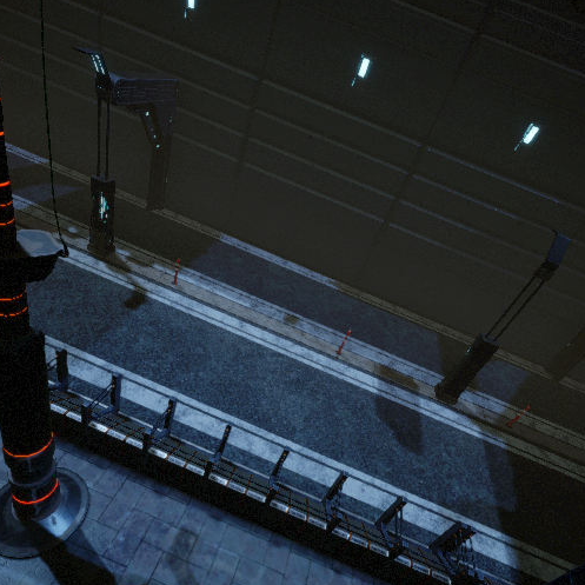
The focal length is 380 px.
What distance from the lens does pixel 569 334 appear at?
14740 millimetres

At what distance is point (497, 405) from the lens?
40.5 ft

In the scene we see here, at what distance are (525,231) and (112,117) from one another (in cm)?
1596

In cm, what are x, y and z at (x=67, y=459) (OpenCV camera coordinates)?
(-418, 312, 687)

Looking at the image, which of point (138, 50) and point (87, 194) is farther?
point (87, 194)

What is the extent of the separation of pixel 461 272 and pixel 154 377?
1159 centimetres

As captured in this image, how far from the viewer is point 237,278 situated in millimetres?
13742

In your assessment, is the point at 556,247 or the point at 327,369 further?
the point at 327,369

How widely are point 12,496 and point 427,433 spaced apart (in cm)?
940

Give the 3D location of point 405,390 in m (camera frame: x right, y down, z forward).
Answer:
(3.53, 3.07, 11.56)

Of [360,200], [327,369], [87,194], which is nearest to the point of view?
[327,369]

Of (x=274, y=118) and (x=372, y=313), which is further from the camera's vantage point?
(x=372, y=313)

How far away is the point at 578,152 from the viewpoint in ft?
39.6

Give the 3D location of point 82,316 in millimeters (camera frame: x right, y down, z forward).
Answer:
(-5506, 644, 9931)

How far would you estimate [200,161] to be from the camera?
1506cm

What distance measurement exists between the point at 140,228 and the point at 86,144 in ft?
16.5

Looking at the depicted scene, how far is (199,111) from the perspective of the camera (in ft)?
46.6

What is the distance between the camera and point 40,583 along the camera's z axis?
17.5 ft

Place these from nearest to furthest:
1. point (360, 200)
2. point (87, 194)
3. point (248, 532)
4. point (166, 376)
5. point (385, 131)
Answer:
point (248, 532), point (166, 376), point (385, 131), point (360, 200), point (87, 194)

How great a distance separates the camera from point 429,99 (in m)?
12.4

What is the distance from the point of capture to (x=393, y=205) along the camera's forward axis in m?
14.4

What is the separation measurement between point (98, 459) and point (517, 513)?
974cm

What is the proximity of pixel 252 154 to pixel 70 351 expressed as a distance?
9358mm
